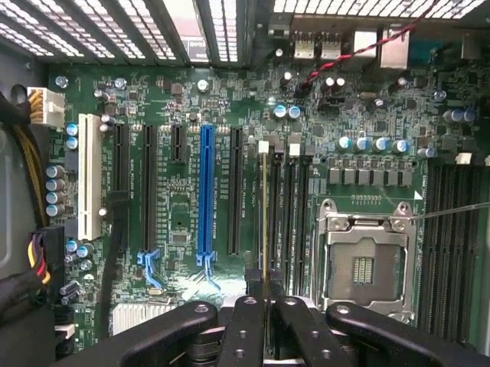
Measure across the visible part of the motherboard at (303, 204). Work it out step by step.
Actual size ≈ 30.7 cm
Edge pixels: (48, 207), (473, 203)
Size in pixels = √((473 - 48)² + (207 - 203)²) = 425 px
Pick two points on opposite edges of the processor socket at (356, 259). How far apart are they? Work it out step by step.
Actual size ≈ 6.9 cm
Edge pixels: (323, 259), (414, 261)
Size in pixels = √((414 - 323)² + (261 - 259)²) = 91 px
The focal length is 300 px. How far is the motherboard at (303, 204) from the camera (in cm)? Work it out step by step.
Distance = focal length × actual size / size in pixels = 300 × 30.7 / 425 = 21.7 cm
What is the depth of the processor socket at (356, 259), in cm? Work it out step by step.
Distance = focal length × actual size / size in pixels = 300 × 6.9 / 91 = 22.7 cm
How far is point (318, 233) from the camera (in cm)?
21.9
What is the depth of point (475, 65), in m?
0.218
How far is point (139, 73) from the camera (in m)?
0.216
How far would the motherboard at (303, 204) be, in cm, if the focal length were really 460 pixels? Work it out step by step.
Distance = focal length × actual size / size in pixels = 460 × 30.7 / 425 = 33.2 cm
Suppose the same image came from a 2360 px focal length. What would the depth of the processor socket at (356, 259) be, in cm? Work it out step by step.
Distance = focal length × actual size / size in pixels = 2360 × 6.9 / 91 = 178.9 cm
